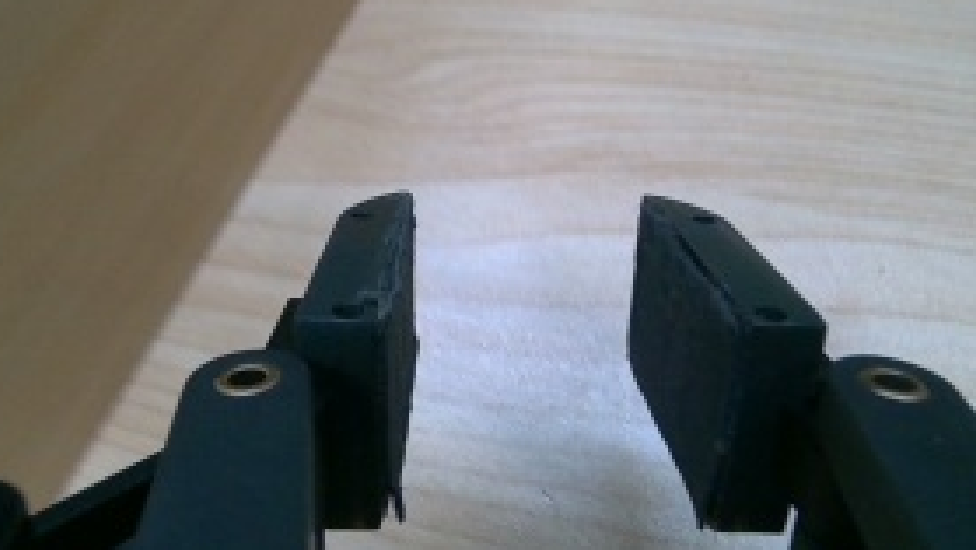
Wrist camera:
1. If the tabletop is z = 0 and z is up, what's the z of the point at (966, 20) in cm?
0.0 cm
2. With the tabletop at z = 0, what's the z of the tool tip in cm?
3.1 cm
